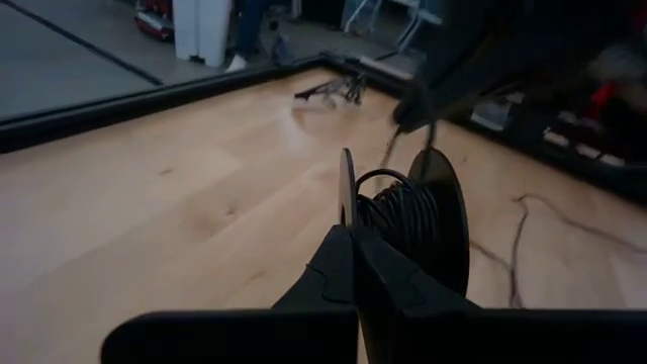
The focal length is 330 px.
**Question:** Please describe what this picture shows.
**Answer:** A black gripper is at a spool wound with dark cable above a pale wooden surface with a black raised edge, with more dark objects and a cluttered room blurred in the background.

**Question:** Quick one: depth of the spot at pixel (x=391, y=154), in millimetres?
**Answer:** 403 mm, roughly.

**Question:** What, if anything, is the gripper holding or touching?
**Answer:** A black spool of cable

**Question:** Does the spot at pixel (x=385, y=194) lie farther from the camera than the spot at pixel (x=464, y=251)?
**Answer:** Yes.

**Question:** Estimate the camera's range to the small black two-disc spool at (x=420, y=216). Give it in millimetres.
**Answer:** 137 mm from the camera.

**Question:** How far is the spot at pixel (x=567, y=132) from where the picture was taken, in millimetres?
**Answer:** Roughly 496 mm from the viewpoint.

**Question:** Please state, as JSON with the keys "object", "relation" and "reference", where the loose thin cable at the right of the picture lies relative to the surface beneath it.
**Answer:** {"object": "loose thin cable", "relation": "on", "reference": "pale wooden surface"}

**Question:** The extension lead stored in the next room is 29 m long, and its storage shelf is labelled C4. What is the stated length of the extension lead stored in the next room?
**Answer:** 29 m

